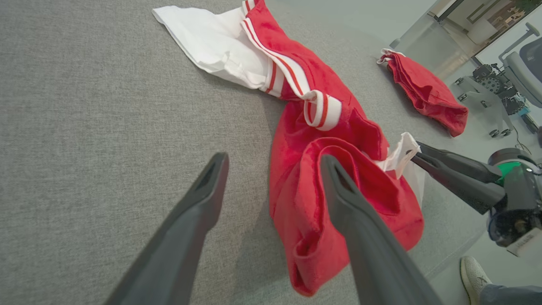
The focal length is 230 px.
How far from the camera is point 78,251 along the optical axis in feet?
0.385

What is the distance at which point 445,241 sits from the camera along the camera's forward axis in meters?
0.293

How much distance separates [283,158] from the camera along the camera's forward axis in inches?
6.88

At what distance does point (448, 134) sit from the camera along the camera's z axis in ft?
1.403

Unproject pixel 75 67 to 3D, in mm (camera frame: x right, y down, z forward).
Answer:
(-139, -61, 156)

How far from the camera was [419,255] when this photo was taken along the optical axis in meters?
0.255

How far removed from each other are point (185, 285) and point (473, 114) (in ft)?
7.775

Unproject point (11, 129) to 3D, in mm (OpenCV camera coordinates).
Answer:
(-150, -13, 123)

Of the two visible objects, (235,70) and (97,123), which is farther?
(235,70)

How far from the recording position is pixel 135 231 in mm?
133

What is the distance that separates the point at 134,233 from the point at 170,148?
0.192 feet

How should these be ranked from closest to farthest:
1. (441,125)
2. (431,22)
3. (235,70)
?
(235,70) → (441,125) → (431,22)

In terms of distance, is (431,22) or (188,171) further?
(431,22)

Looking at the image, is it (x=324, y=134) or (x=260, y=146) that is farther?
(x=260, y=146)

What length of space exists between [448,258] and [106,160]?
381mm

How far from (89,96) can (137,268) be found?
14.7 cm

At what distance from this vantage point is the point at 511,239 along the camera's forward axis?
17.1 cm

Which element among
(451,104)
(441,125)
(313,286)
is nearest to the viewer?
(313,286)

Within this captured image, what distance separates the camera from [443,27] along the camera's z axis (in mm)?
3314

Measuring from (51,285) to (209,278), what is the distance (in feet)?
0.265

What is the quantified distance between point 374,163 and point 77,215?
18.6cm

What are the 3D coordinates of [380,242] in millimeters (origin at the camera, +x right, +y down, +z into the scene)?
(31, 25, 65)

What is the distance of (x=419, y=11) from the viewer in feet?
3.176
